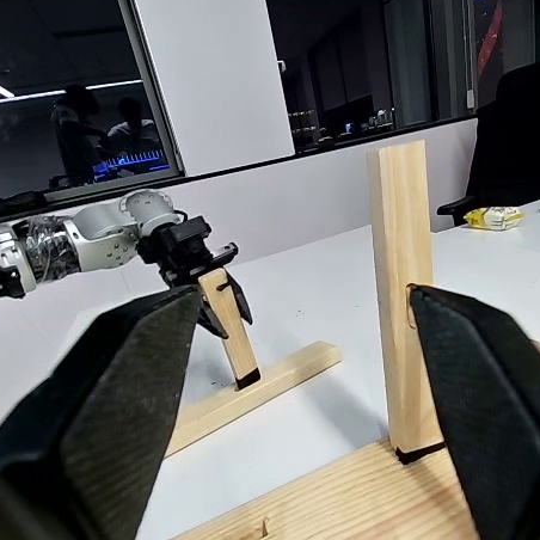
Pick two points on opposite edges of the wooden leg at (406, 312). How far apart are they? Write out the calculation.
Real span: about 21.3 cm
Endpoints: (395, 147), (416, 459)
Span in pixels = sqrt((416 - 395)^2 + (459 - 147)^2) = 313 px
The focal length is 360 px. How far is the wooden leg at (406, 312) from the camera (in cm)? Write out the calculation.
Depth = focal length * real span / span in pixels = 360 * 21.3 / 313 = 24.5 cm
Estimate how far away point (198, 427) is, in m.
0.350
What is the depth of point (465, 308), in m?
0.076
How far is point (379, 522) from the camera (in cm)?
22.0
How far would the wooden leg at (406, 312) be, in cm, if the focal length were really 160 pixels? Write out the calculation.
Depth = focal length * real span / span in pixels = 160 * 21.3 / 313 = 10.9 cm
